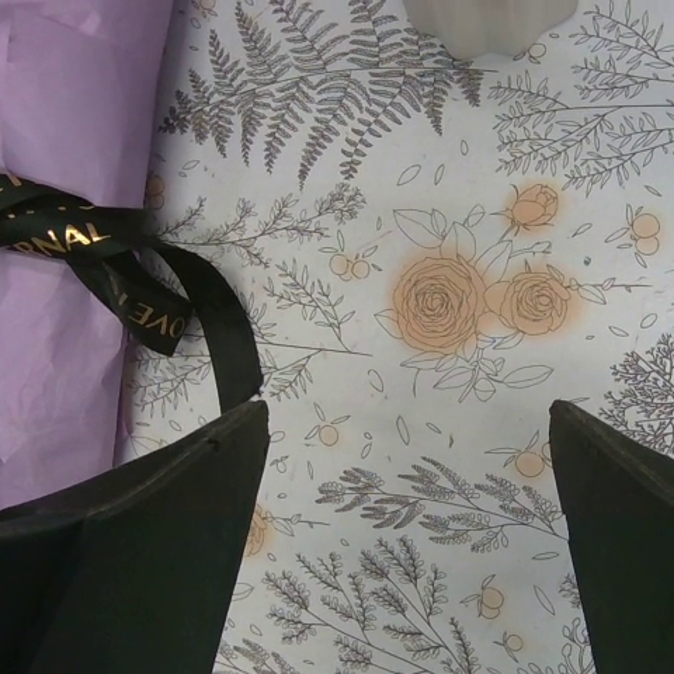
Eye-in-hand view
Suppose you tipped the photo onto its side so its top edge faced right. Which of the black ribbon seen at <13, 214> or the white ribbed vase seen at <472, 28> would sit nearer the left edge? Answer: the black ribbon
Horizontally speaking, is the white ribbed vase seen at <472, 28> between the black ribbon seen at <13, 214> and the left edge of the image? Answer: no
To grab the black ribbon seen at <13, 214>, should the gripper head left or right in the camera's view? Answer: left
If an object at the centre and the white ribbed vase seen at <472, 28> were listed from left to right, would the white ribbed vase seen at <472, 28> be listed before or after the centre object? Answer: after
